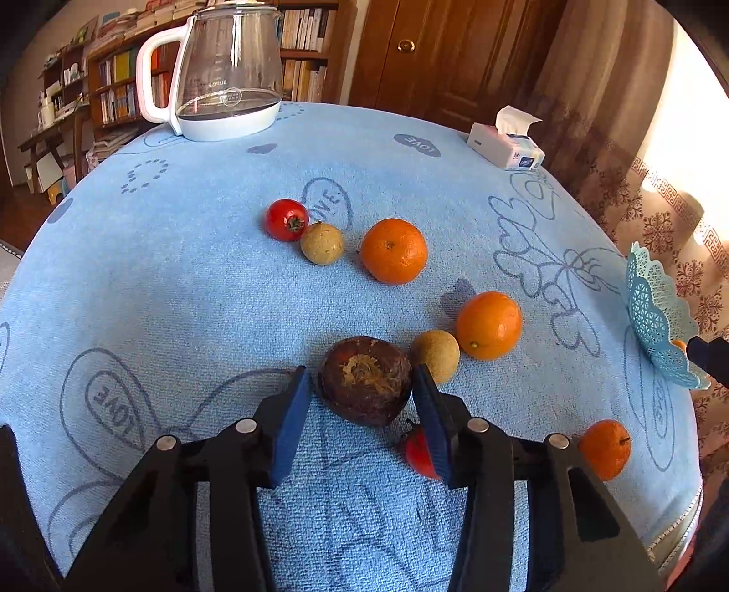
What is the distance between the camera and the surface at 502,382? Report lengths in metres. 0.143m.
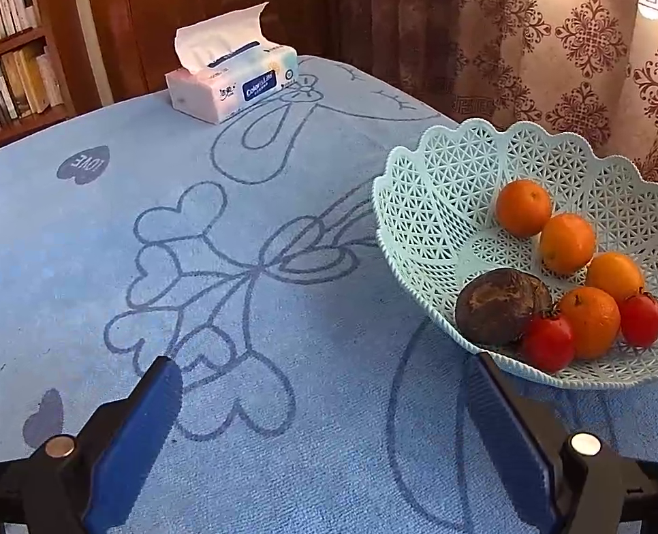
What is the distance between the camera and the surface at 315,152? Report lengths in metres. 0.351m.
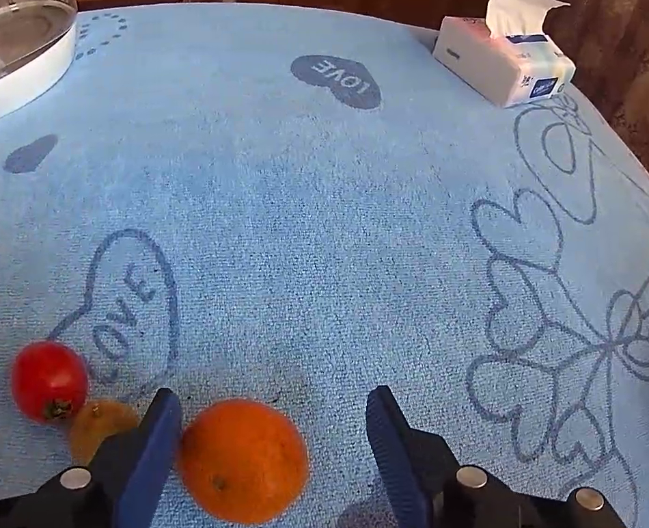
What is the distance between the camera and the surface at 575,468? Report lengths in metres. 0.151m.
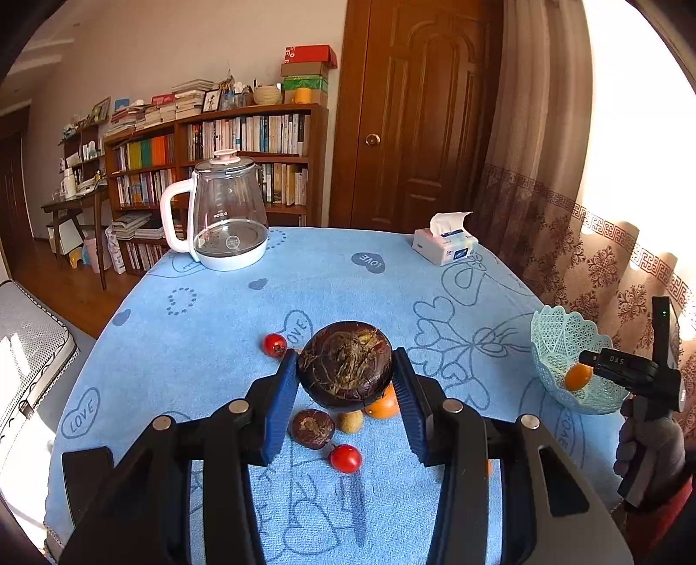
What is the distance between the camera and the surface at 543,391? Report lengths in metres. 0.273m.
